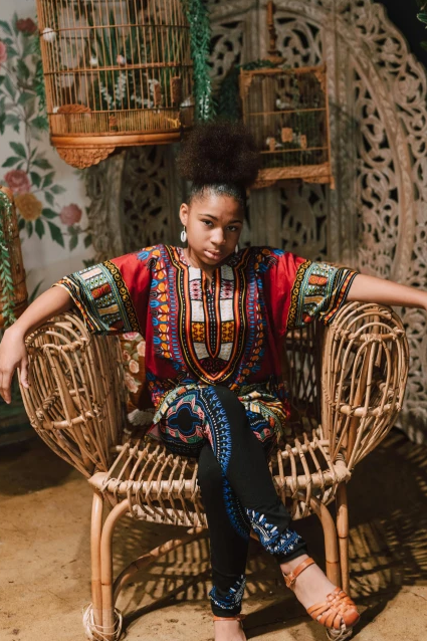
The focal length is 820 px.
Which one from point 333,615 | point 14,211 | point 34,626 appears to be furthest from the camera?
point 14,211

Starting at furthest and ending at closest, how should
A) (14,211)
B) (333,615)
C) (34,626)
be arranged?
(14,211) > (34,626) > (333,615)

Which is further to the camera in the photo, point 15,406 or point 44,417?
point 15,406

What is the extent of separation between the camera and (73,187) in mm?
3654

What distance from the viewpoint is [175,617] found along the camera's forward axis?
98.2 inches

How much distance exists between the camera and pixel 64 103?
10.5 feet

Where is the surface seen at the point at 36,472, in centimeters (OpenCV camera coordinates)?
(-74, 64, 343)

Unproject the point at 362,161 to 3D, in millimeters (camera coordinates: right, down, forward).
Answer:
(637, -682, 3503)

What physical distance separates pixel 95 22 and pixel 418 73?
4.19ft

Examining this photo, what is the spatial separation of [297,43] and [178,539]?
210 centimetres

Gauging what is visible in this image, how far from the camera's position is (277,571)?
271cm

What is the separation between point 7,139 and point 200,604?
6.85ft

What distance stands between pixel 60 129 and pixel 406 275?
150 cm

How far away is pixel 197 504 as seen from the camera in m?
2.29

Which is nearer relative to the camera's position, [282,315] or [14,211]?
[282,315]

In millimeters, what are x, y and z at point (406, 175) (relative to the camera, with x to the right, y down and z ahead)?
(778, -585, 3296)

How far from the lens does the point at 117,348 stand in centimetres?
280

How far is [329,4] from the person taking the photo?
3.34 m

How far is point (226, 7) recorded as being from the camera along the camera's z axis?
3394mm

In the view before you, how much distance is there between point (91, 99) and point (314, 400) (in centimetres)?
139

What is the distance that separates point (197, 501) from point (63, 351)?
1.84ft

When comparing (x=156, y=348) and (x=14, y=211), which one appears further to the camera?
(x=14, y=211)

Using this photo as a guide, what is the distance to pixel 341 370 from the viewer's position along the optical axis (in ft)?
7.62
